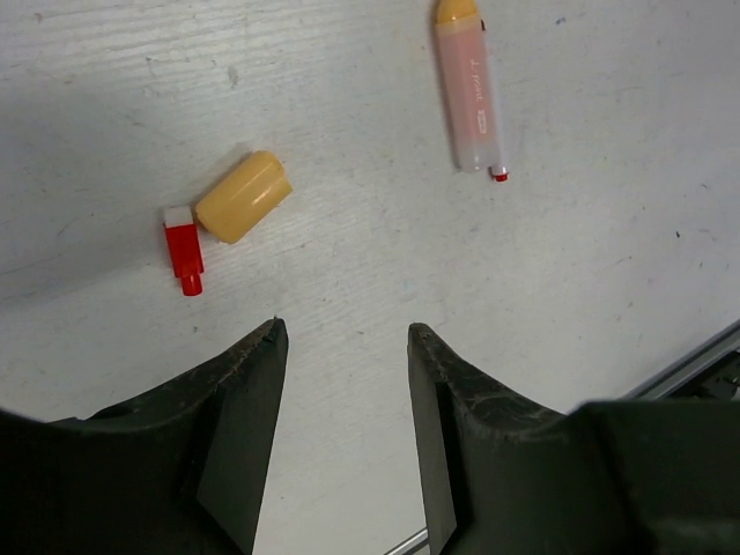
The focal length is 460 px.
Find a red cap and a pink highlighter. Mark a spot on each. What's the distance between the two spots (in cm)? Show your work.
Red cap: pixel (180, 231), depth ≈ 19.5 cm
Pink highlighter: pixel (464, 52), depth ≈ 22.6 cm
Difference across the image ≈ 15.9 cm
Depth difference = 22.6 − 19.5 = 3.1 cm
Distance = √(difference across the image² + depth difference²) = √(15.9² + 3.1²) = 16.2 cm
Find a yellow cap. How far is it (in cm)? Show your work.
Pixel: (256, 187)
Opposite edges: (208, 230), (280, 164)
Apparent size = √((280 − 208)² + (230 − 164)²) = 98 px
Physical size ≈ 4.3 cm
Depth = focal length × physical size ÷ apparent size = 460 × 4.3 ÷ 98 = 20.2 cm
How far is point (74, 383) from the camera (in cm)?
20.6
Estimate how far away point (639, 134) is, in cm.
32.8
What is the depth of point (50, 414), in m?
0.21
